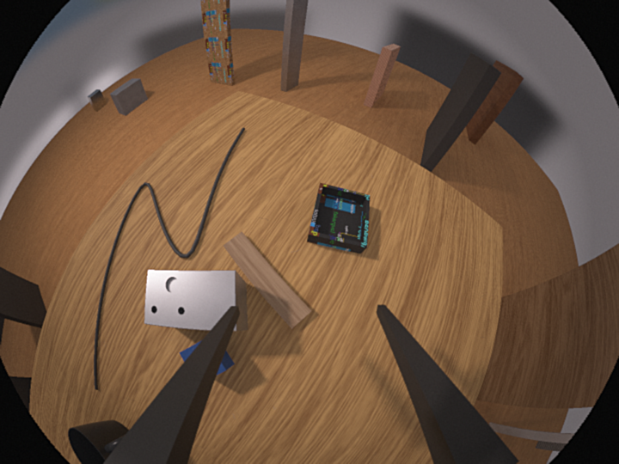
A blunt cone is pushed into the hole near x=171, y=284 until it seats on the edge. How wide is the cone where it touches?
Approx. 1.4 centimetres.
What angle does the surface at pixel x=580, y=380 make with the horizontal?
Approx. 90°.
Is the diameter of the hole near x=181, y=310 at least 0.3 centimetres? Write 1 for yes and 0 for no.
1
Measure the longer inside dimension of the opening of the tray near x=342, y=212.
Approx. 6.2 centimetres.
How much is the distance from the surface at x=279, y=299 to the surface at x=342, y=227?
Approx. 10.9 centimetres.
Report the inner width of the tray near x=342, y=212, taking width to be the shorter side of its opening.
Approx. 5.5 centimetres.
